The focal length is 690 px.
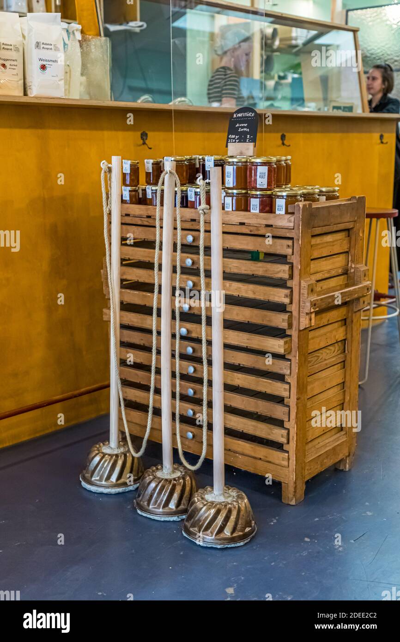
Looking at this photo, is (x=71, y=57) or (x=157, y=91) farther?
(x=157, y=91)

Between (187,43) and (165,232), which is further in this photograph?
(187,43)

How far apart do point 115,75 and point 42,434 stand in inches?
104

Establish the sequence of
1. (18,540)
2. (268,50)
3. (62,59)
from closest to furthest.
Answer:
(18,540)
(62,59)
(268,50)

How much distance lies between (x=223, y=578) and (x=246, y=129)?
70.5 inches

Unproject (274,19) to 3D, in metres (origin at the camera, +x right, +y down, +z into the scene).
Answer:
(0.50, -2.03, 4.65)

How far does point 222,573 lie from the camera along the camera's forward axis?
7.49 ft

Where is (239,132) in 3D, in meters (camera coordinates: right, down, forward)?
(0.17, -0.81, 2.96)

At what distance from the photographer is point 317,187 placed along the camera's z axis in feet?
9.35

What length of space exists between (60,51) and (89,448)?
188cm

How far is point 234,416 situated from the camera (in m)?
2.86

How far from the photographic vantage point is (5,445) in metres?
3.35

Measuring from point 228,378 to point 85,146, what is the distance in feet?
4.75

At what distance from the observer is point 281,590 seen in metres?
2.18

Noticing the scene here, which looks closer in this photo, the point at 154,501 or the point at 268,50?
the point at 154,501

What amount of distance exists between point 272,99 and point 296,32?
19.8 inches

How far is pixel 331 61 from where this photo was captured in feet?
17.1

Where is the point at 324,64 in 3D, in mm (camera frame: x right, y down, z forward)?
(936, -1934, 5227)

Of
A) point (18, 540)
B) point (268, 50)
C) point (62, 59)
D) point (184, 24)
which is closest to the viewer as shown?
point (18, 540)

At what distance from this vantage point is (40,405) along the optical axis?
330 centimetres

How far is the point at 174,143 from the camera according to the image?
12.7 feet

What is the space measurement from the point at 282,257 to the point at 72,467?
1.35 metres

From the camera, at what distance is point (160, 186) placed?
2645 millimetres
